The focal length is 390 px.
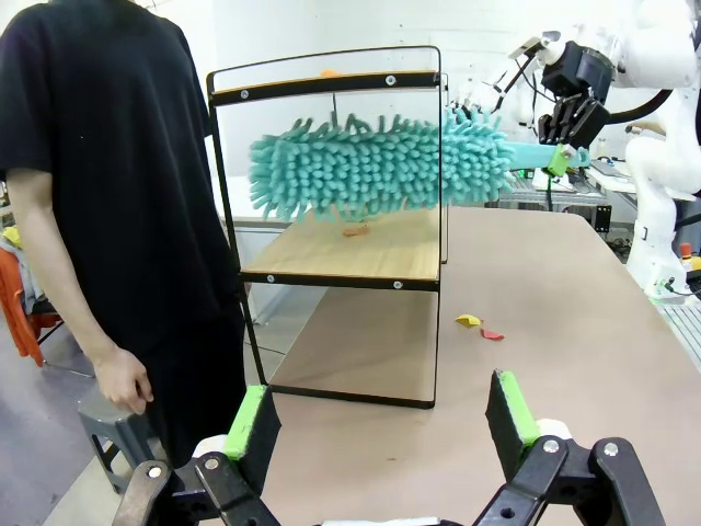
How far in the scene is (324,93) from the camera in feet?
0.969

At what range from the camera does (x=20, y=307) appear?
1600mm

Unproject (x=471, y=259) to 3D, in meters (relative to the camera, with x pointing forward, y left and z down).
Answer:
(0.768, -0.226, -0.045)

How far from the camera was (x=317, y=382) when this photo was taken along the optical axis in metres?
0.471

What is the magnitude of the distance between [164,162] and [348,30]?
3.217 meters

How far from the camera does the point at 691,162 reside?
2.050 ft

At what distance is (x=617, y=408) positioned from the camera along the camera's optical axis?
0.378 metres

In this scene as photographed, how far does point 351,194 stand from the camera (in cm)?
37.0

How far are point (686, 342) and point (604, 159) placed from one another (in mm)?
2309

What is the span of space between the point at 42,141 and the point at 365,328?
1.723ft

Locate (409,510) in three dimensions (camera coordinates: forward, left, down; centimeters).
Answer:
(30.5, -4.4, 20.0)

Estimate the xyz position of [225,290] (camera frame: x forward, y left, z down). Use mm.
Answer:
(684, 241, 17)

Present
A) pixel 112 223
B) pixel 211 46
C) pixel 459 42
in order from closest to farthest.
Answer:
pixel 112 223, pixel 211 46, pixel 459 42

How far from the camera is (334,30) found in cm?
301.2

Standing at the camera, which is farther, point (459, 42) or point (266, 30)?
point (459, 42)

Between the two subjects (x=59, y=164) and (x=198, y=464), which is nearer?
(x=198, y=464)

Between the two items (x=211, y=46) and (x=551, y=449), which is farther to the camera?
(x=211, y=46)

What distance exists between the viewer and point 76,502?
104.8cm

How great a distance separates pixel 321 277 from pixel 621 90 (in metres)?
3.722

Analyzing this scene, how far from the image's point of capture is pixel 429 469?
34.5 cm

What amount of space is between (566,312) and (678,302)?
21.28 inches

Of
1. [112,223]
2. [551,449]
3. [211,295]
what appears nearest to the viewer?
[551,449]

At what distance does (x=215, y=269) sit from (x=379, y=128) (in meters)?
0.430
